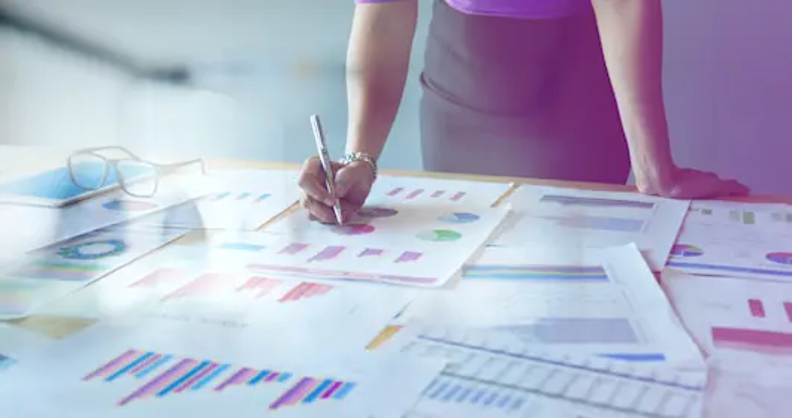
Operator: What is the longest dimension of the eyeglasses in cm?
Robot: ~16 centimeters
Operator: Planning a pinch grasp on the ballpoint pen: how wide is it in cm?
Robot: ~1 centimeter
Operator: So how long's the ballpoint pen in cm?
Robot: ~12 centimeters
Operator: Estimate how far from the lens the eyeglasses is. Give it in cm.
Robot: ~157 centimeters
